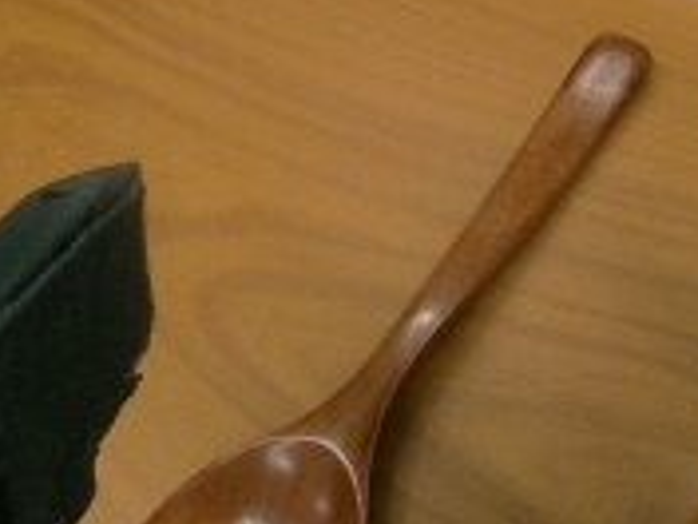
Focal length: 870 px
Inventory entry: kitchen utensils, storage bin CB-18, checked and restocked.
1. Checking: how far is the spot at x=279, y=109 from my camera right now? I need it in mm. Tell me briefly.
It's about 228 mm away.
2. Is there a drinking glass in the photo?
No, there is no drinking glass in the photo.
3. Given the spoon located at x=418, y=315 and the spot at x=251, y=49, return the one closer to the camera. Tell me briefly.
Looks like the spoon located at x=418, y=315.
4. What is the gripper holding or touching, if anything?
No gripper can be clearly made out, and nothing is seen being held.
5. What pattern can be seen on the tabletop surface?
The surface has a wavy wood grain pattern.
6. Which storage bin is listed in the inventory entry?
Bin CB-18
